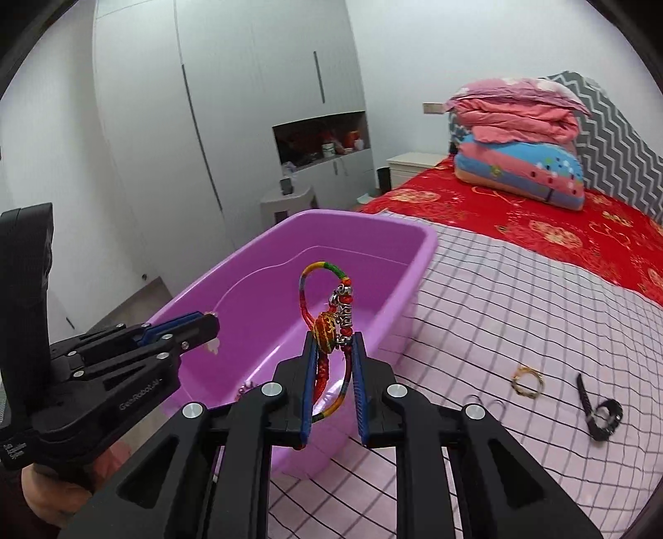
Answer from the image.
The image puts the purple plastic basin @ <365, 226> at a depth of 38.1 cm.
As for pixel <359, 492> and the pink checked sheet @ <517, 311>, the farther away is the pink checked sheet @ <517, 311>.
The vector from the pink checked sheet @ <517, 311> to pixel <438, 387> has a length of 24.1 cm.
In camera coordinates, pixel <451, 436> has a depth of 6.2 cm.
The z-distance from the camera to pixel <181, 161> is 113.2 cm.
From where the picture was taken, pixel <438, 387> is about 32.6 cm away.
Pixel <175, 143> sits 105.8 cm from the camera.
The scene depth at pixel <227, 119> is 120.7 cm.
